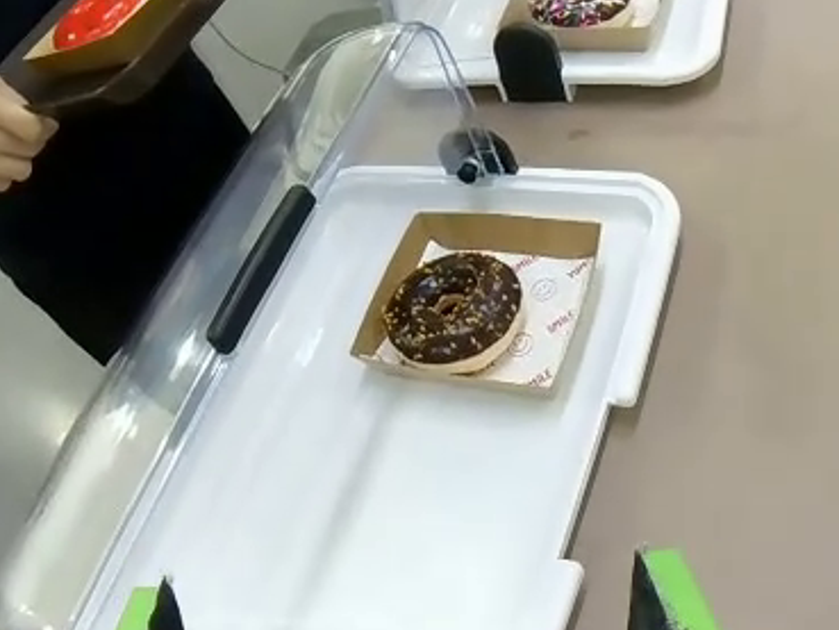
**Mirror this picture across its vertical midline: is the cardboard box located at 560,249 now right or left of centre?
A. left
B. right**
A.

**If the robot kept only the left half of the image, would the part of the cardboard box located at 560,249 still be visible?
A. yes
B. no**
B.

